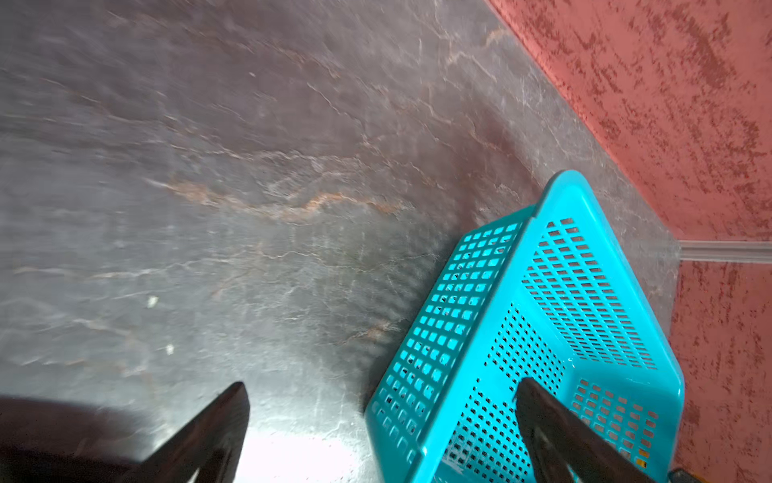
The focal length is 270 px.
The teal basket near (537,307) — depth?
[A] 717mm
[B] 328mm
B
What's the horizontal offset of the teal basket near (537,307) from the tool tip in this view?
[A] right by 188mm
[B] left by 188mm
A
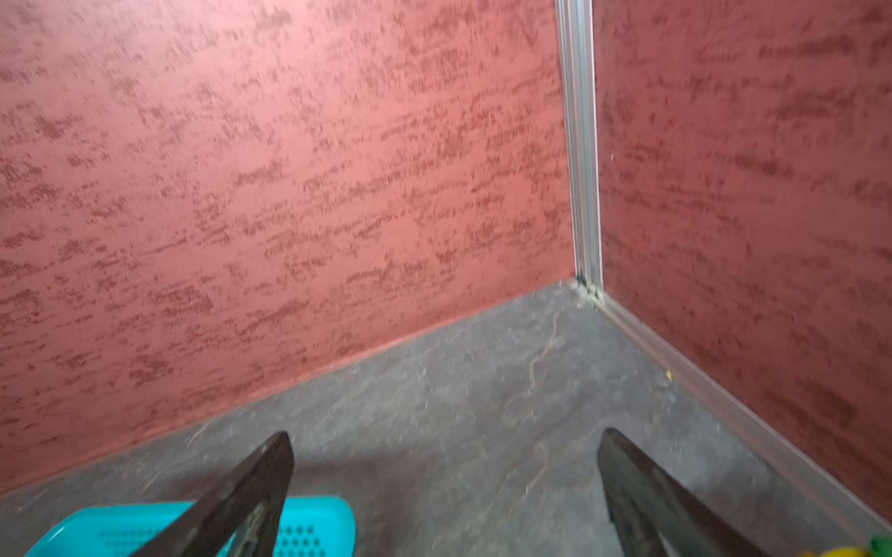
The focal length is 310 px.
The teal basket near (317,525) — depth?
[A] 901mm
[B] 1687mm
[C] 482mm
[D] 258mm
D
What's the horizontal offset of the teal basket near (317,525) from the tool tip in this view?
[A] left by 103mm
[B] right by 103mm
A
